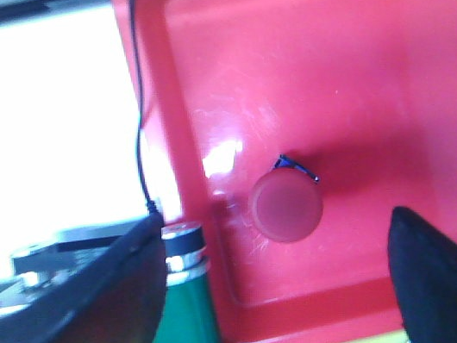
The distance from the fingertips to the red tray located at x=382, y=59 is 201 mm.
